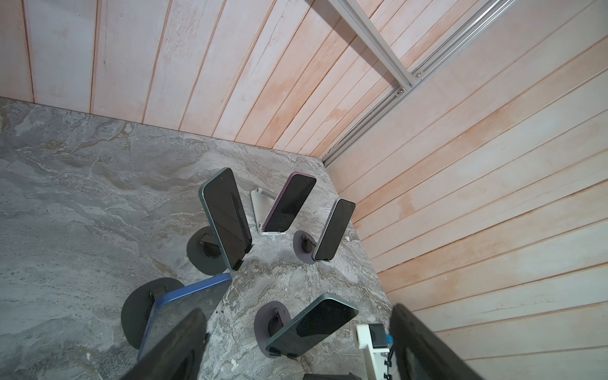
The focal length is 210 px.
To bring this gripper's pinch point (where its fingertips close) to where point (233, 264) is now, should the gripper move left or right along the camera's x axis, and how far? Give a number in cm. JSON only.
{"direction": "left", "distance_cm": 10.3}

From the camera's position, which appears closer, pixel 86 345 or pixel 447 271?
pixel 86 345

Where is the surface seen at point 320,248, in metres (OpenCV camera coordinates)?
(0.051, 0.110, 0.482)

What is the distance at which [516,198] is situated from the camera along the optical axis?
0.538 meters

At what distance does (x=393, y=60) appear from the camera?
0.532m

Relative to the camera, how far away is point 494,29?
0.554 metres

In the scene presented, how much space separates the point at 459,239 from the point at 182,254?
0.713 metres

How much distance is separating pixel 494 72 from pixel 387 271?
2.018 ft

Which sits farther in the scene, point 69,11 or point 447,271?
point 447,271

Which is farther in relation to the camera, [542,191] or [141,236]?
[542,191]

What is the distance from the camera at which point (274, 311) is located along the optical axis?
410 mm

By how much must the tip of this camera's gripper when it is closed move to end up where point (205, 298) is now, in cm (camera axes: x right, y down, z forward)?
(-9.2, 4.5, 11.9)

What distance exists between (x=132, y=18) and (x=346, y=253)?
0.659m

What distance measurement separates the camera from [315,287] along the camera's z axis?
0.507m

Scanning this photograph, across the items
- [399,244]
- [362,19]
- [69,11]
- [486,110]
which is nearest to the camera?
[69,11]

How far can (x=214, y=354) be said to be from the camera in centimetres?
31.8

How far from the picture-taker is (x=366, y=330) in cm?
33.6

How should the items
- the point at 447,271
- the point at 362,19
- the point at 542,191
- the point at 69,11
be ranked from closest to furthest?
1. the point at 69,11
2. the point at 362,19
3. the point at 542,191
4. the point at 447,271

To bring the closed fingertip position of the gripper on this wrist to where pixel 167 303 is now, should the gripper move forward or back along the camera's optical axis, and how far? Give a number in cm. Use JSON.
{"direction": "forward", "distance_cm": 8.3}

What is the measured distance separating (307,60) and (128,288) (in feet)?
1.713

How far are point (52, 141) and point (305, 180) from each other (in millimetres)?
404

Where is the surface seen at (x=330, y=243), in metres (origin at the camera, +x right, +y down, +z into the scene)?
(0.076, 0.103, 0.498)

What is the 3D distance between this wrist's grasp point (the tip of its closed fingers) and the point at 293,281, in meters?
0.403

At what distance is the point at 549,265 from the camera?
0.503 meters

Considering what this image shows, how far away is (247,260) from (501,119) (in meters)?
0.711

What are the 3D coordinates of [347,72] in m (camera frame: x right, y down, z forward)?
(0.134, -0.310, 0.572)

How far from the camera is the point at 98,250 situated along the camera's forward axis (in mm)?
292
